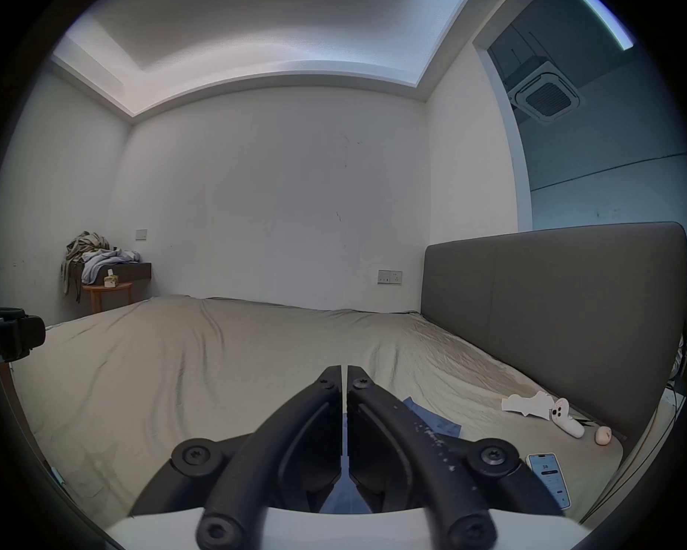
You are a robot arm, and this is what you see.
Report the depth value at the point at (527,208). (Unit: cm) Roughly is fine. 64 cm
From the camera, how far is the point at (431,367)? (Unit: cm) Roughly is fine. 65 cm
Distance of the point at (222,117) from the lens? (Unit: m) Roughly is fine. 1.30 m
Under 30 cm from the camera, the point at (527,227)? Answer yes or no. No
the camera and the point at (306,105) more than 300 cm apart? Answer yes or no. No
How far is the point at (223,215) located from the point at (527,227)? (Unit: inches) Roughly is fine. 73 in
